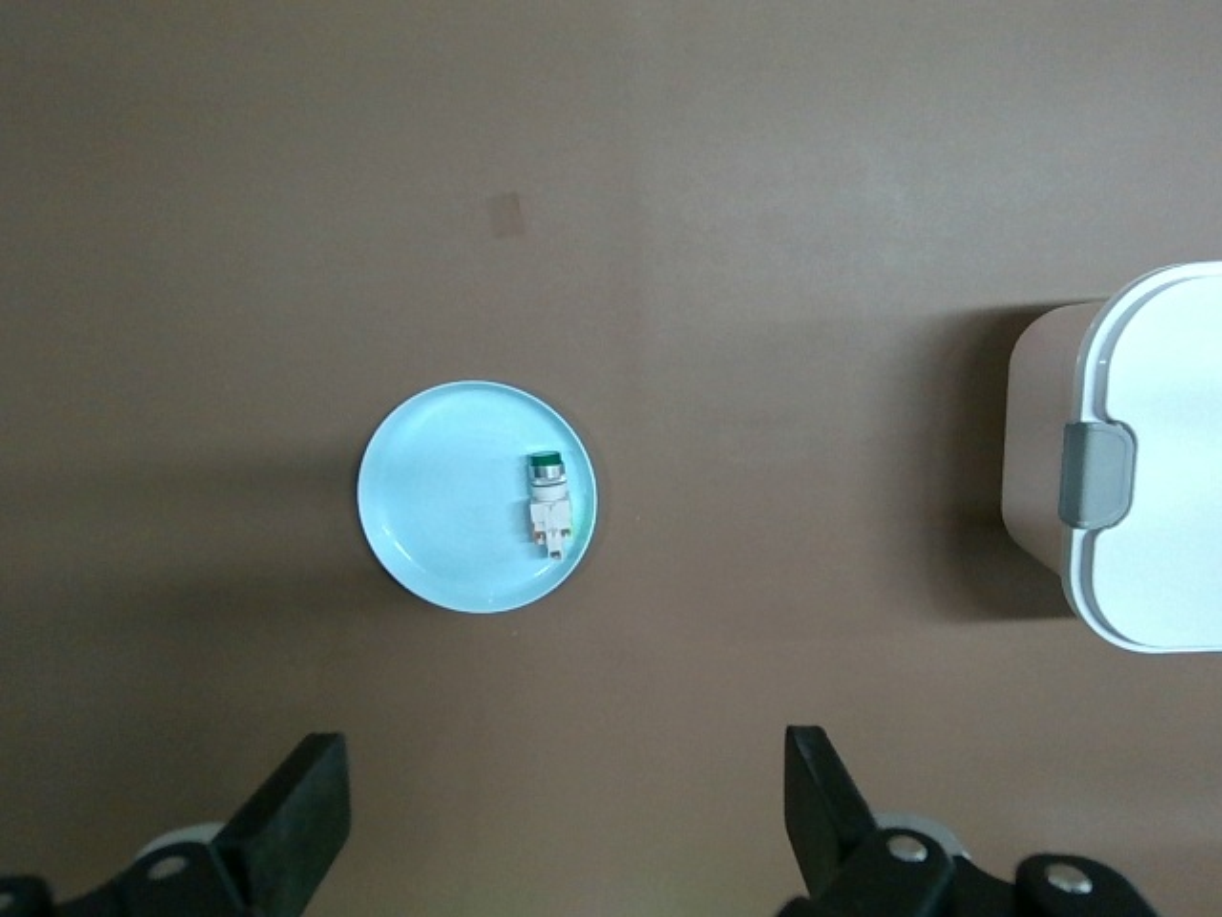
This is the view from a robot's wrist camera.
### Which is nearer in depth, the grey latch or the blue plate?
grey latch

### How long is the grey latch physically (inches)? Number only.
2.5

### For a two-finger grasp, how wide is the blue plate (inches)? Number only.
7.3

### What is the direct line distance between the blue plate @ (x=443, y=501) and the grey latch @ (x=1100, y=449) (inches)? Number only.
17.7

